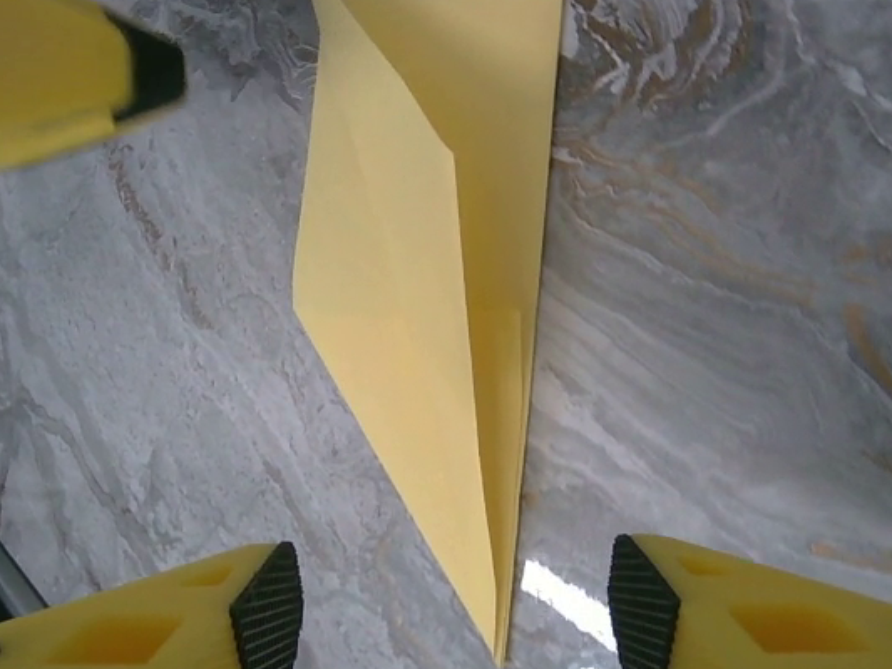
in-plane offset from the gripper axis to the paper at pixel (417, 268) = 0.9 cm left, 0.4 cm up
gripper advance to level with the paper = 11.3 cm
